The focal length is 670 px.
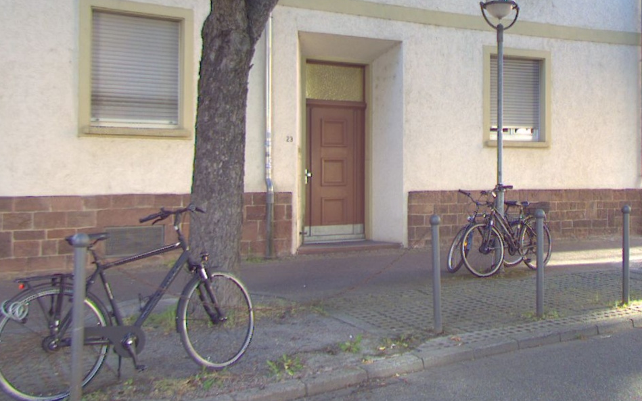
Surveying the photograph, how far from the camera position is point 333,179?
1167 cm

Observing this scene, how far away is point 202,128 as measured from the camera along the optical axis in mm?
6331

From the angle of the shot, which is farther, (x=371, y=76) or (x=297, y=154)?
(x=371, y=76)

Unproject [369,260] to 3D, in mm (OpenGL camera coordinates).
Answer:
(734, -850, -9910)

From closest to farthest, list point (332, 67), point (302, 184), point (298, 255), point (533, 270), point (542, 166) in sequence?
point (533, 270) → point (298, 255) → point (302, 184) → point (542, 166) → point (332, 67)

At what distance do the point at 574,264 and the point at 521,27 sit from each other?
478 centimetres

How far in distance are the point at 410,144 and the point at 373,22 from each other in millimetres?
2073

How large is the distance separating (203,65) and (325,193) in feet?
18.1

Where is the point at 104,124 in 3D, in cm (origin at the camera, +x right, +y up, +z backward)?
(-283, 98, -921)

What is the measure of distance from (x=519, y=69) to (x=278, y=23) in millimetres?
4786

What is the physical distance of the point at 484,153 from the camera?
39.0 feet

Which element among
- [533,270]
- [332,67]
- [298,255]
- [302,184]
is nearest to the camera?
[533,270]

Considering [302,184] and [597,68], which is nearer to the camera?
[302,184]

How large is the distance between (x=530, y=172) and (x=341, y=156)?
361 cm

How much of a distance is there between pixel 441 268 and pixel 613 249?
3748mm

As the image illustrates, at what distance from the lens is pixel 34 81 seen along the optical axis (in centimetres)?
885

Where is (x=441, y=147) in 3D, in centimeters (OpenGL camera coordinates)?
(213, 89, -1160)

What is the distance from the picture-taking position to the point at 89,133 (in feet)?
30.2

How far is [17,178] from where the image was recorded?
8825 millimetres

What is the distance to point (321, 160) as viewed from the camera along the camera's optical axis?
1157cm

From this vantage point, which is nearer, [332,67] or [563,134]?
[563,134]

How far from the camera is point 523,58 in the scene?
1227cm

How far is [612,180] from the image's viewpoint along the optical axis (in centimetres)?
1274
